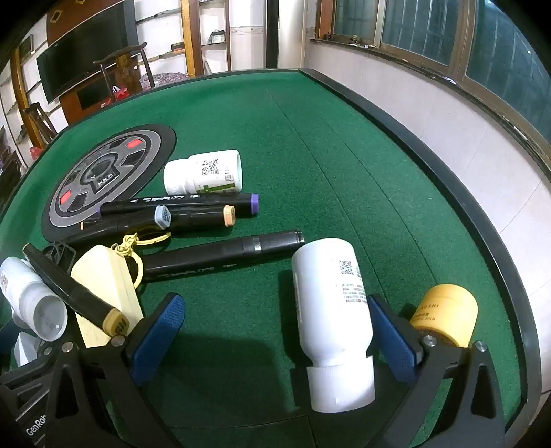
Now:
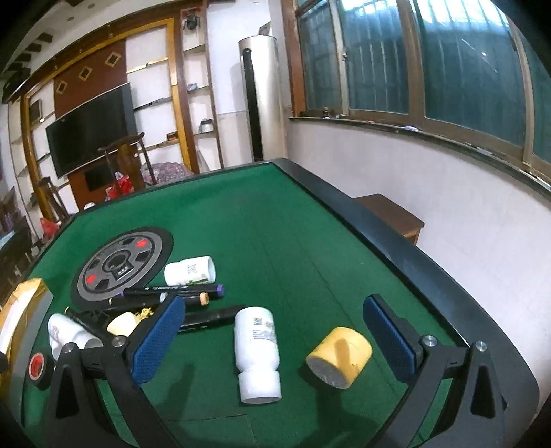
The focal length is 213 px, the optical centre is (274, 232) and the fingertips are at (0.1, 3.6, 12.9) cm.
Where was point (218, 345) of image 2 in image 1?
[255, 298]
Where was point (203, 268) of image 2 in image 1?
[228, 166]
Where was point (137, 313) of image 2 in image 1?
[116, 244]
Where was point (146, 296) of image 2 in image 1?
[132, 213]
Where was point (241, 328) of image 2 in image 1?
[311, 279]
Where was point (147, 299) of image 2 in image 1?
[132, 218]
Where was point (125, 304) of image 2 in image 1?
[100, 229]
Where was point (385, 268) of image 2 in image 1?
[453, 212]
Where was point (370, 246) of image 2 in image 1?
[435, 181]
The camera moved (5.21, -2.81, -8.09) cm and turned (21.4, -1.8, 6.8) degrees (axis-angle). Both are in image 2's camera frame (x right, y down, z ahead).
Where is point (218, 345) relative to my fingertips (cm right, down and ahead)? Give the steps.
Match in image 1: (255, 298)
Lens distortion: too large to triangulate
Depth ~ 17.5 cm
Right of the camera ~ -5.3 cm
Down from the camera ~ 10.7 cm
Offset = (right, down, depth) - fingertips = (-5.3, 10.7, 17.5) - (0.1, 3.6, 12.9) = (-5.4, 7.1, 4.6) cm
Between the fingers? no
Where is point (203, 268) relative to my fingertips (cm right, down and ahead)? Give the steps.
Match in image 1: (228, 166)
Lens distortion: too large to triangulate
Depth ~ 22.7 cm
Right of the camera ~ -8.0 cm
Down from the camera ~ 4.1 cm
Offset = (right, down, depth) - fingertips = (-8.0, 4.1, 22.7) - (0.1, 3.6, 12.9) = (-8.1, 0.5, 9.8) cm
Between the fingers? no
